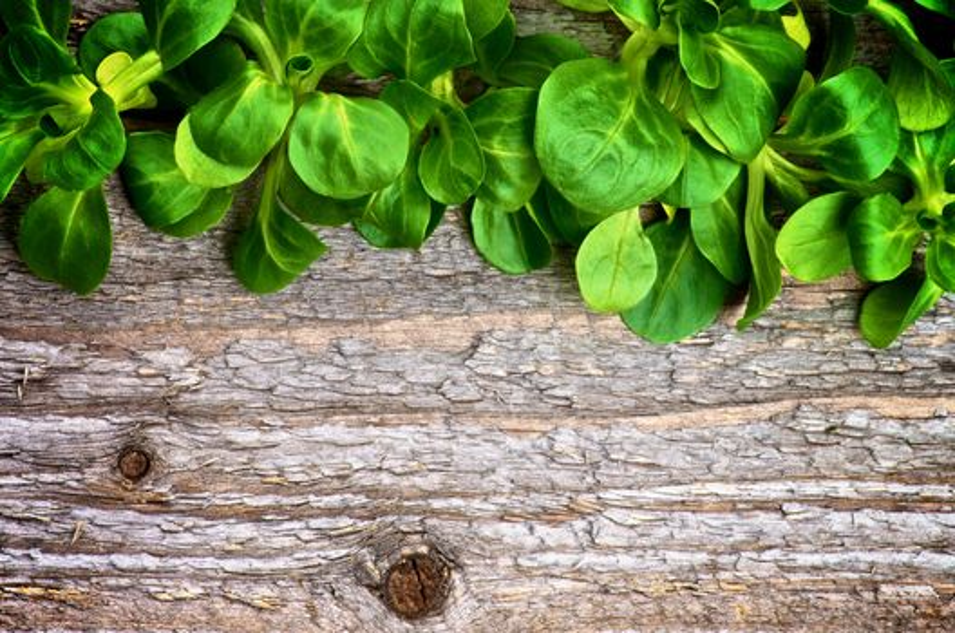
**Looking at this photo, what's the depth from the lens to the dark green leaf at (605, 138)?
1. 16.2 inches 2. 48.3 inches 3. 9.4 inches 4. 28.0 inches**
1

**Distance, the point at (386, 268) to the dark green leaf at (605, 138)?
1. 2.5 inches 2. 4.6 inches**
1

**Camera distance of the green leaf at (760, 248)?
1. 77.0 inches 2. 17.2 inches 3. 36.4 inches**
2

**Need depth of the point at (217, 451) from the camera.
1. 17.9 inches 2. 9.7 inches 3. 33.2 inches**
1

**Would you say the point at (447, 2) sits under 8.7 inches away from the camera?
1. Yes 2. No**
2

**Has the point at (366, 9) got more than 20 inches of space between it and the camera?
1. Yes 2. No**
2

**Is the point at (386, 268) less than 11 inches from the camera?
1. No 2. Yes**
1

